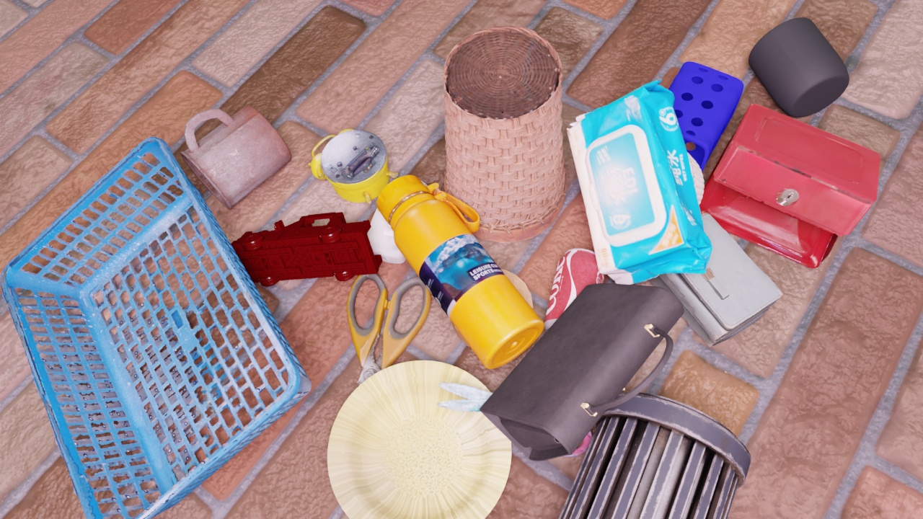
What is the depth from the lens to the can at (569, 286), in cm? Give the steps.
Edges: (544, 327), (604, 276)
Physical span across the line of sight ≈ 8.8 cm
Span in pixels = √((604 − 544)² + (327 − 276)²) = 79 px
Focal length ≈ 660 px
Distance = focal length × physical span ÷ span in pixels = 660 × 8.8 ÷ 79 = 73.5 cm
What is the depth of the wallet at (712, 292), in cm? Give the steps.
Edges: (701, 214), (779, 298)
Physical span across the line of sight ≈ 12.8 cm
Span in pixels = √((779 − 701)² + (298 − 214)²) = 115 px
Distance = focal length × physical span ÷ span in pixels = 660 × 12.8 ÷ 115 = 73.5 cm
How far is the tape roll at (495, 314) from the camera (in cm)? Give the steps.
Edges: (473, 283), (525, 351)
Physical span across the line of sight ≈ 9.7 cm
Span in pixels = √((525 − 473)² + (351 − 283)²) = 86 px
Distance = focal length × physical span ÷ span in pixels = 660 × 9.7 ÷ 86 = 74.4 cm
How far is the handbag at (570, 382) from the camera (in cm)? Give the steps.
Edges: (513, 443), (666, 290)
Physical span across the line of sight ≈ 19.1 cm
Span in pixels = √((666 − 513)² + (443 − 290)²) = 216 px
Distance = focal length × physical span ÷ span in pixels = 660 × 19.1 ÷ 216 = 58.4 cm
